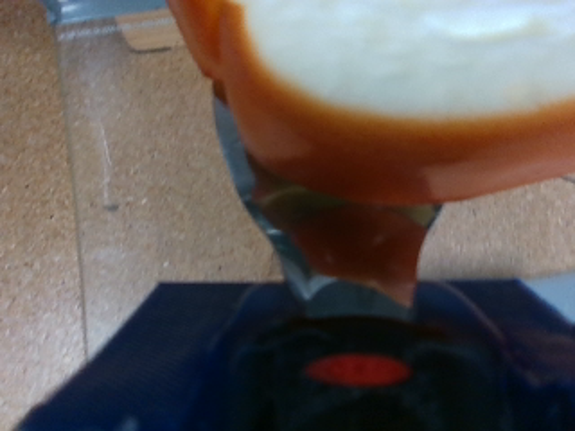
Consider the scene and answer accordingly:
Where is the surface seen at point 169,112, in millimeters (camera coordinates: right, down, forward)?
(-66, -53, 287)

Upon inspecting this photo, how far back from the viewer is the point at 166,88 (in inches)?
11.40

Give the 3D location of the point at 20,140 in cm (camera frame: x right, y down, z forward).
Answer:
(-14.1, -3.8, 28.3)

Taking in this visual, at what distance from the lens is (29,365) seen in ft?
0.858

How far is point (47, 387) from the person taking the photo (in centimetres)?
26.0

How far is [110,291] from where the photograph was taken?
10.56 inches

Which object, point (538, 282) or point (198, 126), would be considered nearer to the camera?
point (538, 282)

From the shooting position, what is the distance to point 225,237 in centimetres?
27.5

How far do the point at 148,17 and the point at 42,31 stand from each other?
95 mm

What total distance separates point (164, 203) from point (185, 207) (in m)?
0.011

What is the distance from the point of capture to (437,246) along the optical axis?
27.6 centimetres

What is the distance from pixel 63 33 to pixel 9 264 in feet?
0.386

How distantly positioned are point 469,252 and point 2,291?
0.230 m

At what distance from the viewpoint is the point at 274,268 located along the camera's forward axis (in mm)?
273

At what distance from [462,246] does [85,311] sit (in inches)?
7.39

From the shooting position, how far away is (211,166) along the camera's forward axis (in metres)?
0.282

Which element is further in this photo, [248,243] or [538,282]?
[248,243]

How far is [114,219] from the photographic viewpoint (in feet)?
0.903

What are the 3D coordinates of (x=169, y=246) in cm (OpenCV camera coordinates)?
(-6.3, 1.6, 27.3)

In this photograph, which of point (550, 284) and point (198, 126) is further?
point (198, 126)

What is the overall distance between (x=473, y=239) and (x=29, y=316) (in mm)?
220
